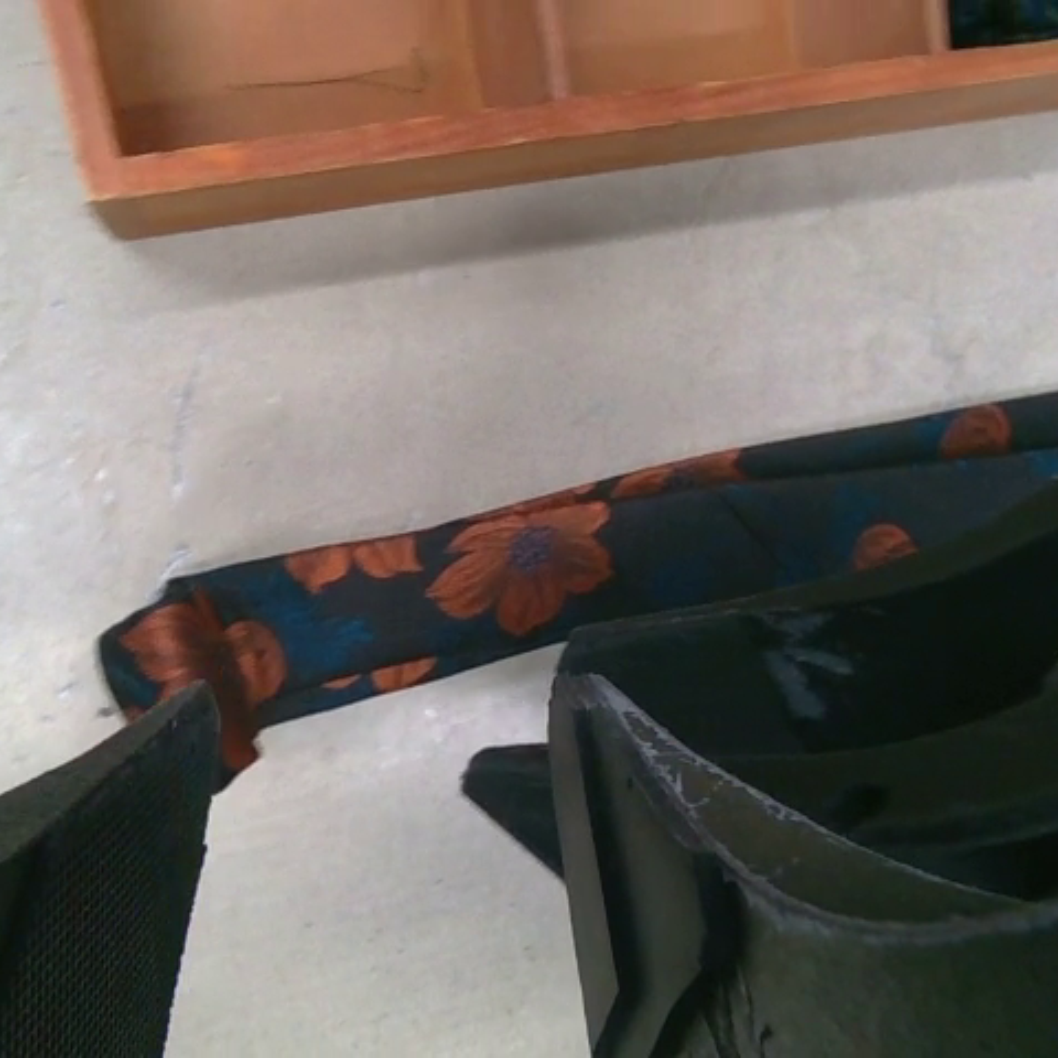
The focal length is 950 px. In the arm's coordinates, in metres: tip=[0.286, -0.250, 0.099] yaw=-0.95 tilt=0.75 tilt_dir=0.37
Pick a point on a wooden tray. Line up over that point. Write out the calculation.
Wooden tray: pixel (261, 109)
Where the gripper would land: (339, 608)
Gap right in the image ≈ -0.016 m
Gap up in the image ≈ 0.111 m
Image right, in the arm's axes = (cos(yaw), sin(yaw)) = (cos(-0.95), sin(-0.95)) = (0.582, -0.813)
Image up, in the arm's axes = (-sin(yaw), cos(yaw)) = (0.813, 0.582)
Move = gap right * image right + gap up * image up = -0.016 * (0.582, -0.813) + 0.111 * (0.813, 0.582) = (0.081, 0.078) m
New position = tip + move = (0.286, -0.250) + (0.081, 0.078) = (0.367, -0.172) m
Distance to move = sqrt(0.081^2 + 0.078^2) = 0.112 m
Lined up already (within 0.02 m)? 0.112 >= 0.02, so no
